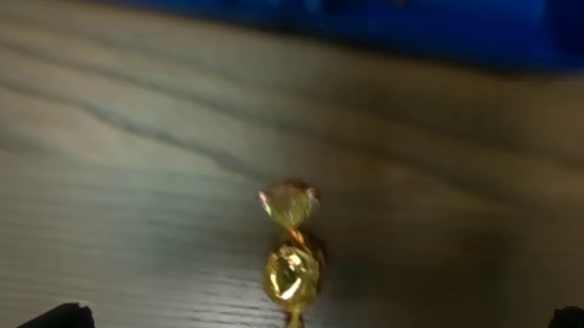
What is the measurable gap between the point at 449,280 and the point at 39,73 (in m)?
0.173

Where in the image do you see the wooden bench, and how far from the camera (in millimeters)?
[45, 157], 183 millimeters

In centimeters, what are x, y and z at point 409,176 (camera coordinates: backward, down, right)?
(-18.0, 0.5, 4.6)

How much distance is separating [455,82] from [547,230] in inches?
2.72

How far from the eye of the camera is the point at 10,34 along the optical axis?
18.2 cm

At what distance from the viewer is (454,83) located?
7.06 inches

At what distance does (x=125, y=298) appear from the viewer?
18.3cm

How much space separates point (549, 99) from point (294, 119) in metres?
0.101

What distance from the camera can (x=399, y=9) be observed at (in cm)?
16.3

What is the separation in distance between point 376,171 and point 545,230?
72 millimetres

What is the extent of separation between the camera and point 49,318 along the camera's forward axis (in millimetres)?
88

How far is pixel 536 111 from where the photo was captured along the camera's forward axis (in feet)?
0.587

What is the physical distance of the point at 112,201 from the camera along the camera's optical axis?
183 mm

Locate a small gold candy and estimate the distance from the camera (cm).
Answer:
[287,267], 17.1 cm

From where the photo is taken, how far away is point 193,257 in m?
0.182

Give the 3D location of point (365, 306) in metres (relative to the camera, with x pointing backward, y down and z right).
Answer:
(-0.182, 0.055, 0.029)
